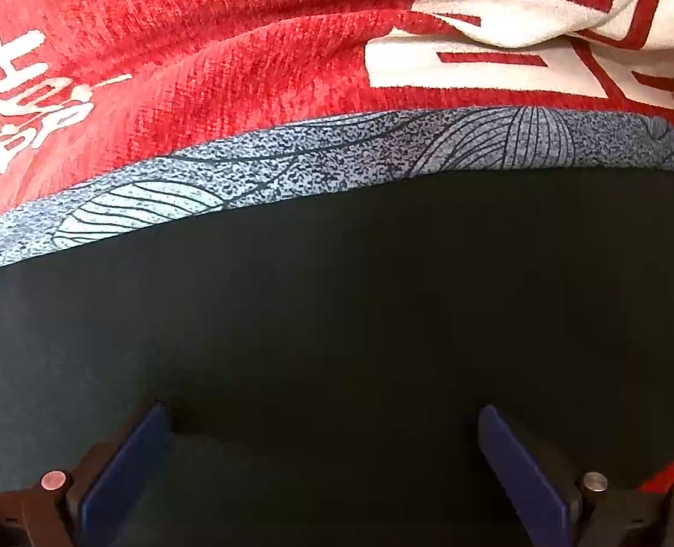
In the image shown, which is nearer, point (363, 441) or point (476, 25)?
point (363, 441)

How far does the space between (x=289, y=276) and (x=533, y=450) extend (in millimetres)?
104

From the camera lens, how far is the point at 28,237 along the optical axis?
15.3 cm

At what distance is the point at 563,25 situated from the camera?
147 millimetres

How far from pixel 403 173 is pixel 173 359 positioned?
0.123 metres

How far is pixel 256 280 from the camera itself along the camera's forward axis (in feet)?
0.462

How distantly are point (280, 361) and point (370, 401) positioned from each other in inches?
1.41

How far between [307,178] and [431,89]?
0.258 feet

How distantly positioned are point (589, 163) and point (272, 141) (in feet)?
0.538

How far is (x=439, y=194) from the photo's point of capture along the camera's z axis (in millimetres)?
153

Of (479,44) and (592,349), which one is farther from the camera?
(479,44)

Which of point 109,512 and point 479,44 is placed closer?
point 109,512

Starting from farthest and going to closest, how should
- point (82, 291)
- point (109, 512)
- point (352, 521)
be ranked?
point (82, 291)
point (352, 521)
point (109, 512)

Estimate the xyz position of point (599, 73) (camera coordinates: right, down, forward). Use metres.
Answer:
(0.180, -0.139, 0.178)

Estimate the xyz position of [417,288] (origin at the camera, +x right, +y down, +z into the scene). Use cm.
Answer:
(3.1, 0.6, 14.0)

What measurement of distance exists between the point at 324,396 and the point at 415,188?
0.307 ft

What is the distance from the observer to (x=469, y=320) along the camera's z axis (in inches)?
5.34

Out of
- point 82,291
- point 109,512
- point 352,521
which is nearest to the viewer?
point 109,512

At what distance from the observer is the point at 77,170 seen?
158 millimetres

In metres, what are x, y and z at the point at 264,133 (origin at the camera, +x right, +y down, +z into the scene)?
(-0.033, -0.065, 0.161)

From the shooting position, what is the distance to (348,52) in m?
0.165

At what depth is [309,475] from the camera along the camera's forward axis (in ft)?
0.386

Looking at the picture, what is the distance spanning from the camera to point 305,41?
15.4 cm
